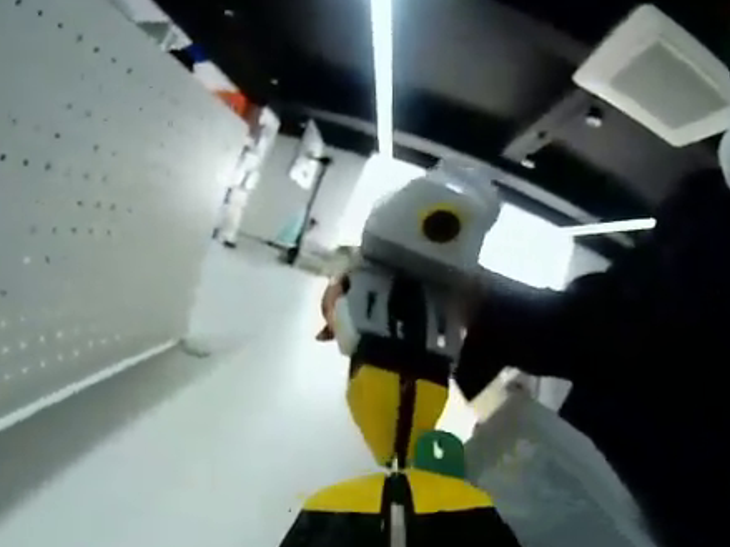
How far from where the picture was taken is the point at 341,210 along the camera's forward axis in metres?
5.561

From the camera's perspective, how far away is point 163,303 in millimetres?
447

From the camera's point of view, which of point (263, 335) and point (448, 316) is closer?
point (448, 316)

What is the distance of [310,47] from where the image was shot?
310.0cm

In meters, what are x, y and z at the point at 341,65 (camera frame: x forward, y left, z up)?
(3.374, 0.285, 2.268)

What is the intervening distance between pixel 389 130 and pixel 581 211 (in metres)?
3.161

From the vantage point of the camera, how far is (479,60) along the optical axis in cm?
267.8

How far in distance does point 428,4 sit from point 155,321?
2.924m

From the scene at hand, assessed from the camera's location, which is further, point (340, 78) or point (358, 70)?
point (340, 78)

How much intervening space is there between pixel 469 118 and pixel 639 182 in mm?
2243

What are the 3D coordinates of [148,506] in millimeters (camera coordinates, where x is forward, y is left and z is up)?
(198, 180, -179)

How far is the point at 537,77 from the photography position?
100.55 inches

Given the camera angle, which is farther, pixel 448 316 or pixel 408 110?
pixel 408 110

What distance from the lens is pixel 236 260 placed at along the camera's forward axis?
1.582 meters

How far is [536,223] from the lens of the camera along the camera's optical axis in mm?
5313

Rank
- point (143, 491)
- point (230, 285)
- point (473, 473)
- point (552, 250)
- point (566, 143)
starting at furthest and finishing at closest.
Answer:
point (552, 250) → point (566, 143) → point (230, 285) → point (473, 473) → point (143, 491)

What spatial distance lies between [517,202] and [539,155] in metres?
1.438

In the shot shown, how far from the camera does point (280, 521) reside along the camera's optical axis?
24.6cm

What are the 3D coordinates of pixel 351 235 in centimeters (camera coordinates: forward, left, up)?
(554.3, 21.1, 60.1)

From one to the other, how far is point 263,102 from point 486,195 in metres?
5.051

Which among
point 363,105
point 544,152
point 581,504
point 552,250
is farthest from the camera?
point 552,250

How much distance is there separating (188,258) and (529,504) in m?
0.522

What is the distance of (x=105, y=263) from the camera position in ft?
1.001
